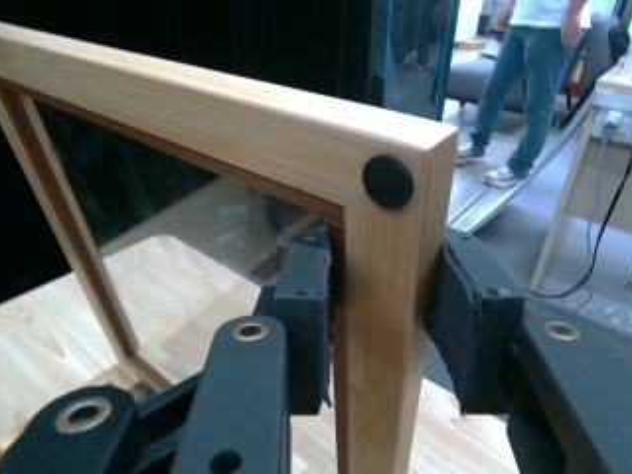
the round black bumper at (388, 182) range from camera:
8 cm
pixel (281, 303) → the round black bumper at (388, 182) length:
3 cm
distance from camera to pixel (281, 303):
7 cm
distance pixel (232, 362) to pixel (587, 415):
5 cm
camera proximity pixel (368, 79) vs pixel (587, 415):
pixel (587, 415)
